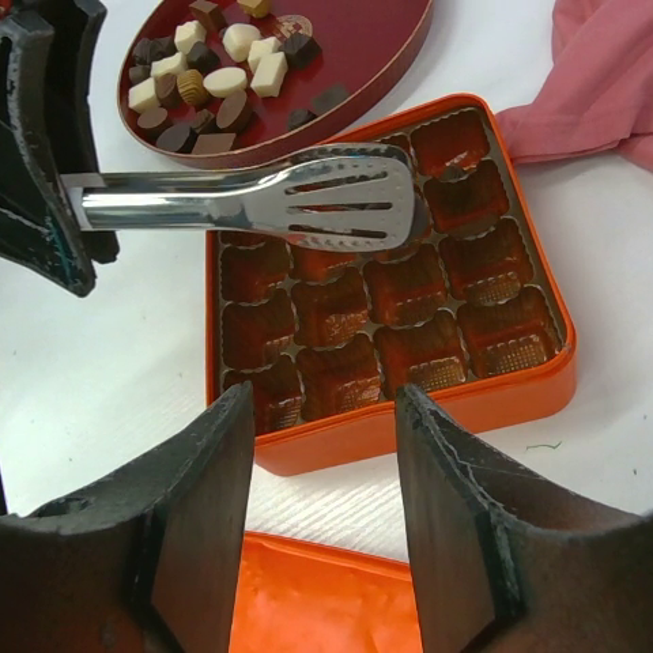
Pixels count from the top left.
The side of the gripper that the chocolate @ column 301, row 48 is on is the left.
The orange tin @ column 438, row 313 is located 17.1 centimeters from the end effector's fingertips.
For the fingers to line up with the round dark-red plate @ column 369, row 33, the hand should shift 3.4 centimeters right.
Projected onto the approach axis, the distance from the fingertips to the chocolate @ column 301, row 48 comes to 40.1 centimeters.
